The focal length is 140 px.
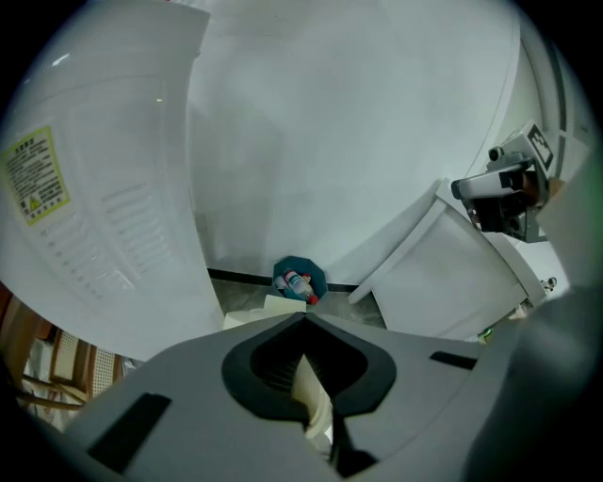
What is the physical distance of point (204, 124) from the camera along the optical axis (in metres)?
0.261

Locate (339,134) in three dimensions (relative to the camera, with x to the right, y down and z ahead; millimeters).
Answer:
(99, -279, 315)

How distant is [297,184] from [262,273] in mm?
485

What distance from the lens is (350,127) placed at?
302 mm

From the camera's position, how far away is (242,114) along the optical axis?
26.4cm

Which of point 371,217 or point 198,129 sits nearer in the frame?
point 198,129

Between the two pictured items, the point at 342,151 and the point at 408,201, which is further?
the point at 408,201

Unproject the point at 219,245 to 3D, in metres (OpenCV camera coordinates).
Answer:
(-0.346, 0.020, 0.547)

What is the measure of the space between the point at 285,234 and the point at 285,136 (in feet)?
1.083

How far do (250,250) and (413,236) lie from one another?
0.715 meters

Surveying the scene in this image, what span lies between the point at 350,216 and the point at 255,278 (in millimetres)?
558

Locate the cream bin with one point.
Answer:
(271, 306)

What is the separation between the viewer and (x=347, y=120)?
0.955 ft

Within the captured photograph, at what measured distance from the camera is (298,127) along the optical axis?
30.1 cm

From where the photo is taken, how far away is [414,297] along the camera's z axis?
18.85 inches

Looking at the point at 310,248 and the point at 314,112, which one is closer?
the point at 314,112

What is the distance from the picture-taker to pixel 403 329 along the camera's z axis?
1.562 ft

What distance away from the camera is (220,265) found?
25.21 inches
